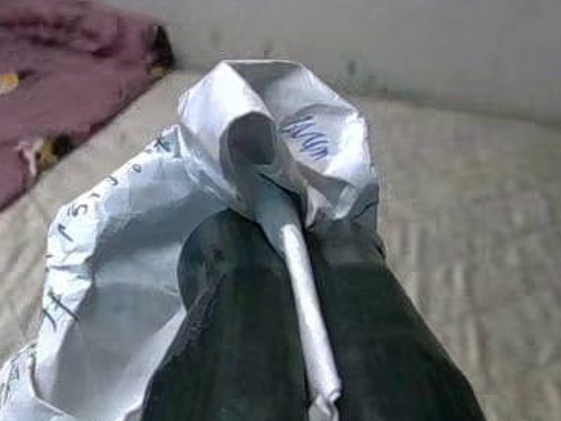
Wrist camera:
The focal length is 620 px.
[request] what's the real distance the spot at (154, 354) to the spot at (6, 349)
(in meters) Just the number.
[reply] 0.598
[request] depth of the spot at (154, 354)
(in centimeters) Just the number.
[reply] 10.9
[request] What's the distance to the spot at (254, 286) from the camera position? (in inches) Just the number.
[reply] 2.9
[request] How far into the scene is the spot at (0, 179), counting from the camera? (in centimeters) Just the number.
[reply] 88.4
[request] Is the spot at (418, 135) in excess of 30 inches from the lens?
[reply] Yes
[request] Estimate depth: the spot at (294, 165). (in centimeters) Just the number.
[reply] 9.2
